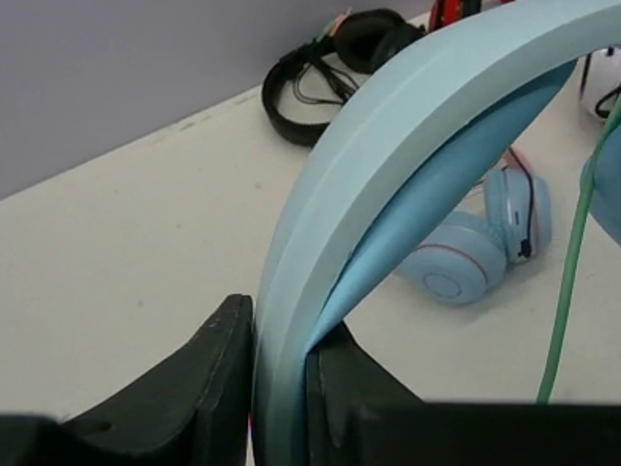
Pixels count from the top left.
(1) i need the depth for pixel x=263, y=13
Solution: That's 72 centimetres.
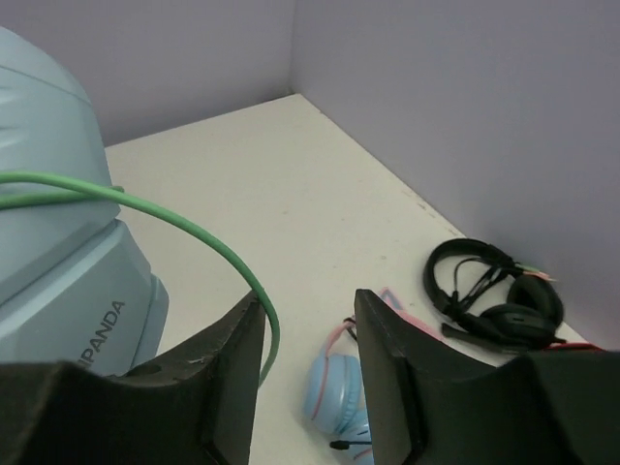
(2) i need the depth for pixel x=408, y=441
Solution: That's 7 centimetres.
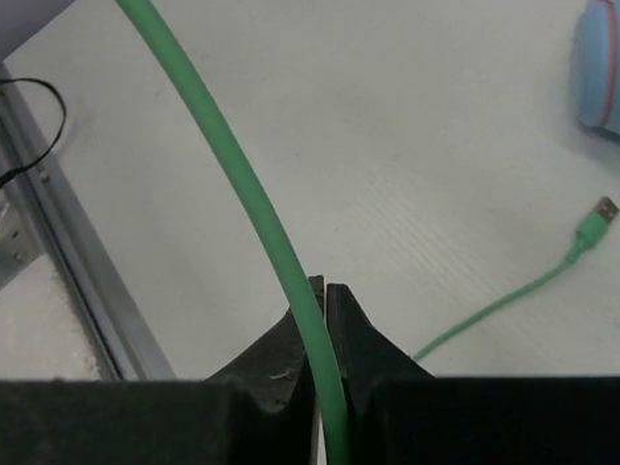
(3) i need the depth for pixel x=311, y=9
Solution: That's 47 centimetres.
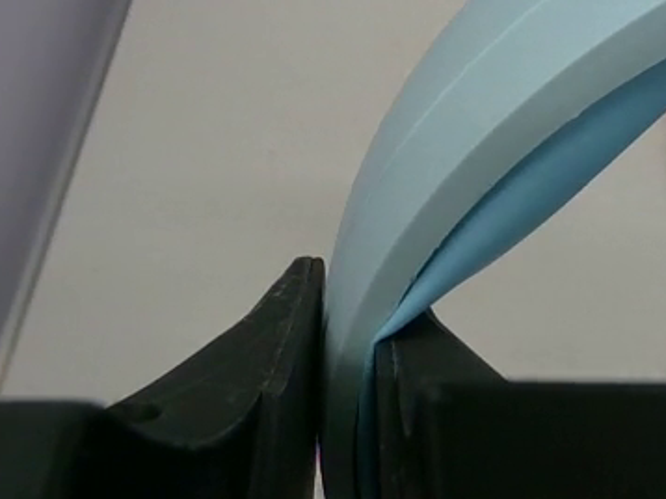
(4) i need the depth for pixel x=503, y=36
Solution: That's 9 centimetres.
